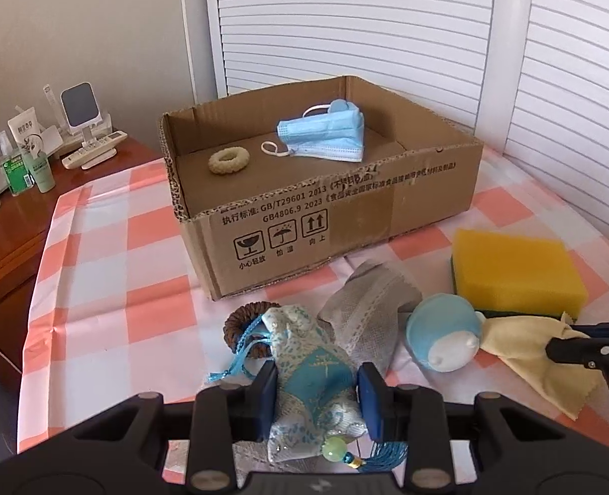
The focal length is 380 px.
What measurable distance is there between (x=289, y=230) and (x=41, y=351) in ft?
0.72

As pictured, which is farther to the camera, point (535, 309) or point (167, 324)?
point (167, 324)

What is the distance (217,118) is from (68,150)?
1.548ft

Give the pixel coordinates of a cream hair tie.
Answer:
(229,161)

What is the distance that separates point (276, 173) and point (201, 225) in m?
0.17

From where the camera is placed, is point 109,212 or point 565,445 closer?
point 565,445

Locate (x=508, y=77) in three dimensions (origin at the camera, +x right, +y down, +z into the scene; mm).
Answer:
(266, -234, 411)

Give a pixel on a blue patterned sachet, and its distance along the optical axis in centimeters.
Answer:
(312, 376), 13.3 centimeters

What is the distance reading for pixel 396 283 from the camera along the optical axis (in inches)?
9.53

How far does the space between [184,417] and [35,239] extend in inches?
20.66

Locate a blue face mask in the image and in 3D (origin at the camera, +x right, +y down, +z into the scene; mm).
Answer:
(325, 140), at (21, -110, 374)

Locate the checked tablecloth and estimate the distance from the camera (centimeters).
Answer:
(124, 276), 30.1 centimeters

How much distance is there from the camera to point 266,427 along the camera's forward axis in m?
0.10

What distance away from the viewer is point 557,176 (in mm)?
426

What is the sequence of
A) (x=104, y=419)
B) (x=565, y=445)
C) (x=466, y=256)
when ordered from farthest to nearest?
(x=466, y=256) > (x=104, y=419) > (x=565, y=445)

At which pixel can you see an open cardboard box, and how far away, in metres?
(335, 215), 0.267 metres

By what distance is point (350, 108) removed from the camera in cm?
36.5

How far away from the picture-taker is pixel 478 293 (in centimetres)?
23.1

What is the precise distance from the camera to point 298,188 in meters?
0.24

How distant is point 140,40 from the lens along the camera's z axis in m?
0.79

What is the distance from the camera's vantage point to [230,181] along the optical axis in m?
0.38

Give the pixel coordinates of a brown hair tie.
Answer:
[237,328]

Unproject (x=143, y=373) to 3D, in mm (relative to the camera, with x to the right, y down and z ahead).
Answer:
(-110, 83, 228)
